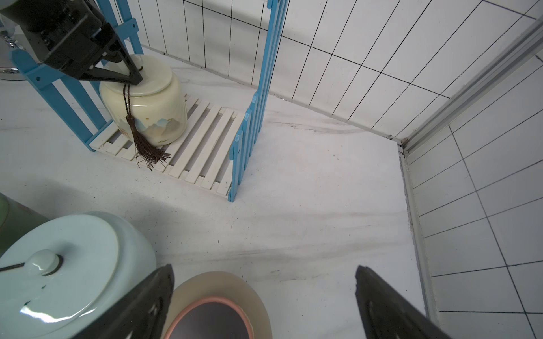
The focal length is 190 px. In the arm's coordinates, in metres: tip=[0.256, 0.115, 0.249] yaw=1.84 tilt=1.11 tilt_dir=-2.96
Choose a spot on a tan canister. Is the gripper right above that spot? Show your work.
Tan canister: pixel (217, 282)
Where the gripper would land: (244, 299)
Error right in the picture ≈ -0.027 m
Error up in the picture ≈ 0.013 m
Picture right, in the arm's axes = (cos(yaw), sin(yaw)) = (cos(1.84), sin(1.84)) = (-0.266, 0.964)
Picture up, in the arm's axes = (-sin(yaw), cos(yaw)) = (-0.964, -0.266)
Move = error right × picture right + error up × picture up = -0.027 × (-0.266, 0.964) + 0.013 × (-0.964, -0.266) = (-0.005, -0.029) m
Target = tip + move = (0.256, 0.115) + (-0.005, -0.029) = (0.251, 0.086) m
Length of the move = √((-0.005)² + (-0.029)²) = 0.029 m
Lined up (within 0.02 m)? 0.029 ≥ 0.02, so no
